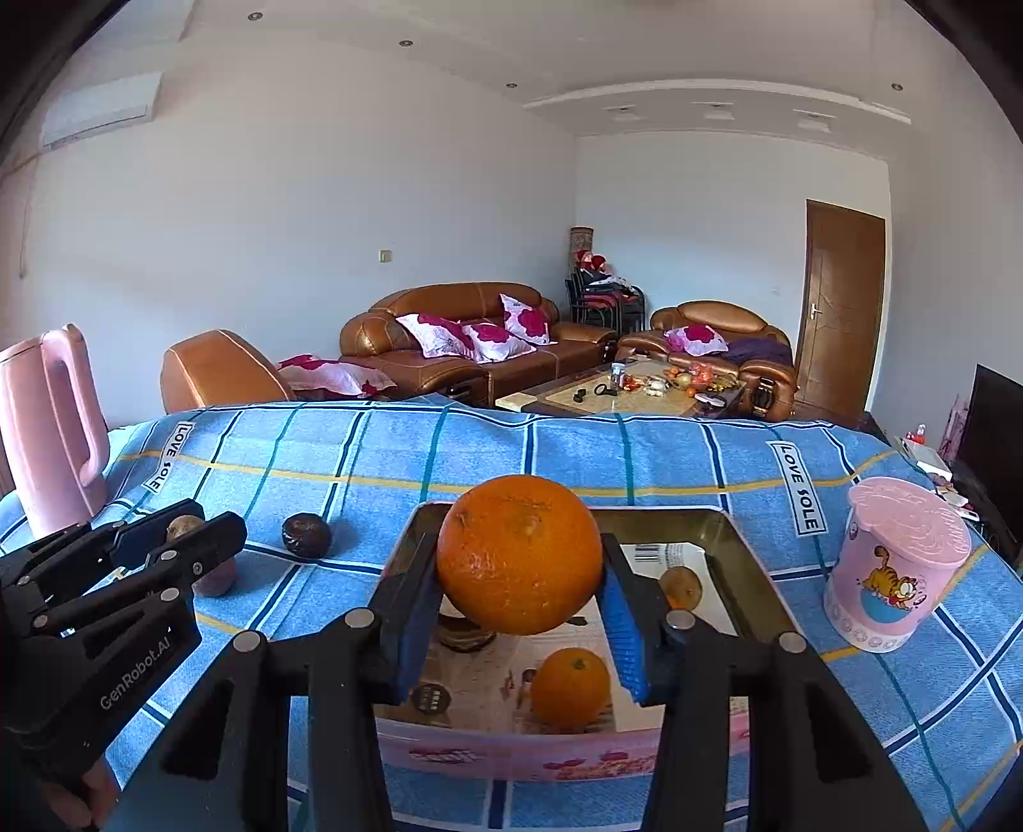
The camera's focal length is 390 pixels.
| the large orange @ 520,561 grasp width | 4.3 cm |
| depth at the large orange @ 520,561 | 9.2 cm |
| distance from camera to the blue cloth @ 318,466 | 31.0 cm |
